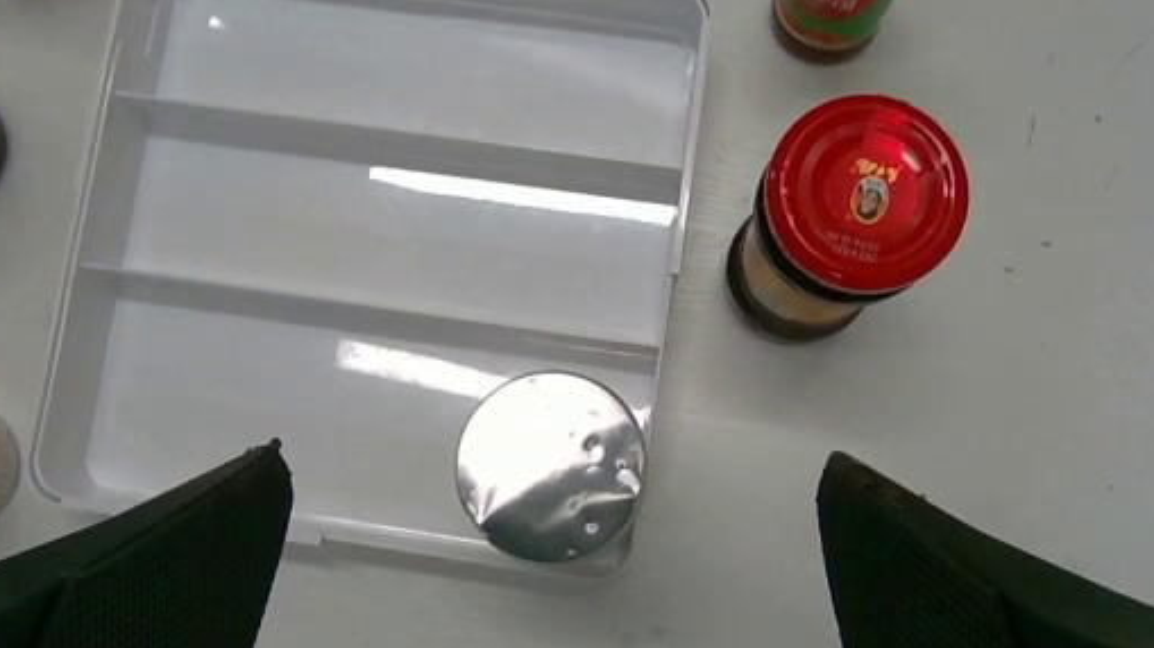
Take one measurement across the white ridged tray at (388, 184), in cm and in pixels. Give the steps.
Physical size ≈ 27.0 cm
Edge pixels: (83, 202), (669, 288)
Size in the image = √((669 − 83)² + (288 − 202)²) = 592 px
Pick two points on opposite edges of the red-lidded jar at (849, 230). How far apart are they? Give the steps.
Physical size ≈ 6.3 cm
Edge pixels: (788, 133), (891, 296)
Size in the image = √((891 − 788)² + (296 − 133)²) = 193 px
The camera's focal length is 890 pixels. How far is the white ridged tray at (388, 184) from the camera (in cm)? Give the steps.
Depth = focal length × physical size ÷ size in the image = 890 × 27.0 ÷ 592 = 40.6 cm
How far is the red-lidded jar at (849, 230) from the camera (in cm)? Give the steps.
Depth = focal length × physical size ÷ size in the image = 890 × 6.3 ÷ 193 = 29.1 cm
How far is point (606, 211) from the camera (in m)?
0.423
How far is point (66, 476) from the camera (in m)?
0.402
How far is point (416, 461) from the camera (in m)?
0.414
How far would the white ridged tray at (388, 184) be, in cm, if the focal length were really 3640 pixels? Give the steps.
Depth = focal length × physical size ÷ size in the image = 3640 × 27.0 ÷ 592 = 166.0 cm
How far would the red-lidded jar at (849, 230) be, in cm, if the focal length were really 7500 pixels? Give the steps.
Depth = focal length × physical size ÷ size in the image = 7500 × 6.3 ÷ 193 = 244.8 cm
